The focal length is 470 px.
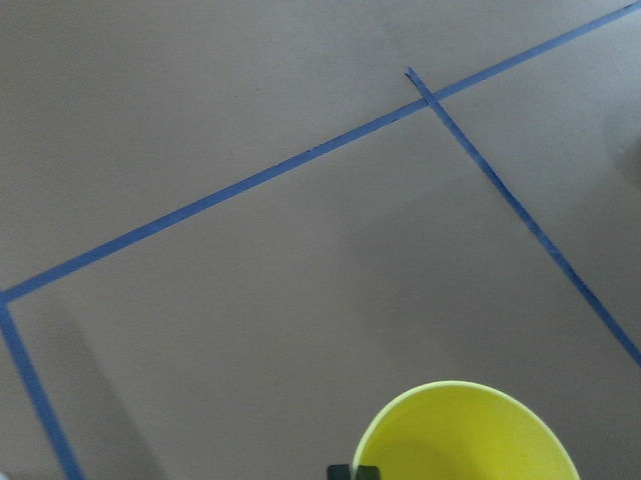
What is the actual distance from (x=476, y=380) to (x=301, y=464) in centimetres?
14.5

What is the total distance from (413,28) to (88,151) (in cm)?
33.5

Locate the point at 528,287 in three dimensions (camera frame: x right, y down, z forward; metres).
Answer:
(0.174, 0.038, 0.391)

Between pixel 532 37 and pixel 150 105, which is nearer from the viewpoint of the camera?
pixel 150 105

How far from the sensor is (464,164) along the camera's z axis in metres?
0.43

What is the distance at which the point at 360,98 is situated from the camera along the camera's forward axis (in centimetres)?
43.9

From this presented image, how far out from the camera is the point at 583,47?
1.648ft

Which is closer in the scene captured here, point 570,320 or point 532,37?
point 570,320

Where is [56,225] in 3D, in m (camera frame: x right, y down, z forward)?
(-0.204, -0.013, 0.359)

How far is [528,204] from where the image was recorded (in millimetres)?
420

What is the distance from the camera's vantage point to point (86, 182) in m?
0.37

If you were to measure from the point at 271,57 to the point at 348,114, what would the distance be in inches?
3.65

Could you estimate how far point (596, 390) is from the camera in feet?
1.20

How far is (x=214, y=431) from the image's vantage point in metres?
0.32

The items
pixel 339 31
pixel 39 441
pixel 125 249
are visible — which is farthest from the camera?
pixel 339 31

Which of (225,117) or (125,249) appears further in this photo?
(225,117)

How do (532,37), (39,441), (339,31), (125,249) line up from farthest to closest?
(532,37), (339,31), (125,249), (39,441)

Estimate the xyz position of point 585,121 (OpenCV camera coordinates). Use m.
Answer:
(0.264, -0.121, 0.464)

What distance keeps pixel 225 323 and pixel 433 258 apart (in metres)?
0.18

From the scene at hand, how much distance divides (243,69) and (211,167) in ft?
0.35

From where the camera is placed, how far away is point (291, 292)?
363mm

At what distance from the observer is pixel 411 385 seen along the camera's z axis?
0.35 metres

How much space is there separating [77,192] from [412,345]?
0.952 ft
